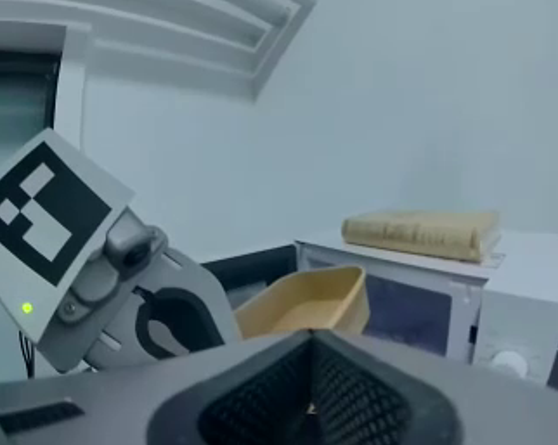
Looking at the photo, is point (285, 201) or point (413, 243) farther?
point (285, 201)

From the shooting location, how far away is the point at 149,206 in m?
1.183

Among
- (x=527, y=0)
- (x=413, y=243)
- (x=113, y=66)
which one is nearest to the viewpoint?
(x=413, y=243)

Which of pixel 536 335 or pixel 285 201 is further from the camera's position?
pixel 285 201

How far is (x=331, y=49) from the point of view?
1020 millimetres

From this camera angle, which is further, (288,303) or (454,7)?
(454,7)

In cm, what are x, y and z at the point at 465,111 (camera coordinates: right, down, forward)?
(60.5, -36.0, 67.7)

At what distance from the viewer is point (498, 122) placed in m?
0.605

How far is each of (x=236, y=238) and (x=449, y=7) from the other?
1.457 metres

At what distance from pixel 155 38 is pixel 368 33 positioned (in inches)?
40.70

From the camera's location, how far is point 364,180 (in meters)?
1.000

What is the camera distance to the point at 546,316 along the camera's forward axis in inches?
6.11

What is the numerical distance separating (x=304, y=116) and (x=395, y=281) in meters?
1.054

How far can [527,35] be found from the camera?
1.532 ft

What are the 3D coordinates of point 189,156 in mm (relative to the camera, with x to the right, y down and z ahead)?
(-456, -326, 1279)

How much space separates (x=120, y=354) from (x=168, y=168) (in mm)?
1216

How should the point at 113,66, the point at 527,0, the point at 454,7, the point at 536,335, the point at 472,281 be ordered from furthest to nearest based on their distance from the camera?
1. the point at 113,66
2. the point at 454,7
3. the point at 527,0
4. the point at 472,281
5. the point at 536,335

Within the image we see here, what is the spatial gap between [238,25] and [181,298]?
1.638m

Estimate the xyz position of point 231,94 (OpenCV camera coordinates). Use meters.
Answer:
(-0.286, -0.723, 1.386)

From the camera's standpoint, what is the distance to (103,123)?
1009mm

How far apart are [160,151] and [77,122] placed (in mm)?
392

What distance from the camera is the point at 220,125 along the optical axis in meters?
1.365

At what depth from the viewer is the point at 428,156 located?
79.7 centimetres
